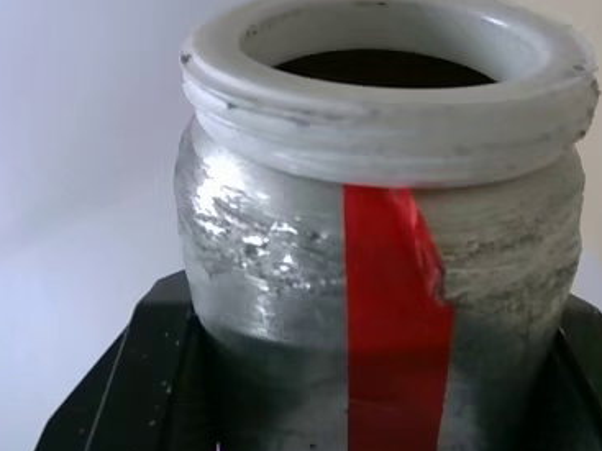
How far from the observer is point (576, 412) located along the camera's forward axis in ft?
0.212

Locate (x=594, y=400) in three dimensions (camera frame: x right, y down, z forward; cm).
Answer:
(2.9, 1.7, 6.3)

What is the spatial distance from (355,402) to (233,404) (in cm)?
1.6

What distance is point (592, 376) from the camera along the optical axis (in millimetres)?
66

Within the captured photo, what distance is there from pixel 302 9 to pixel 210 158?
0.068ft

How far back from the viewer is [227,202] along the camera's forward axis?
6.2cm

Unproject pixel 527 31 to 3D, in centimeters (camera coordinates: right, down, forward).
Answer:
(2.4, -2.1, 6.8)

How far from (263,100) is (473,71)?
2.9cm

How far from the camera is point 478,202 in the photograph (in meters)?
0.057

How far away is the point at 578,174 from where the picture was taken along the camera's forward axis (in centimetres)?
6.5

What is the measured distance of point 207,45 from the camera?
64 millimetres

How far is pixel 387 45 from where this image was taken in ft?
0.242

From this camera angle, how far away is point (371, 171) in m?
0.056

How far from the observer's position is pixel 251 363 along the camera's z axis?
0.219ft

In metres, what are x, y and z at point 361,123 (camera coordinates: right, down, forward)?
(0.005, -0.009, 0.054)

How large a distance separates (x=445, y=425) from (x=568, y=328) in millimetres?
19

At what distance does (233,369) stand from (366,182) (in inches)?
1.06

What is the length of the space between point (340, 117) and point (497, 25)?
27 millimetres
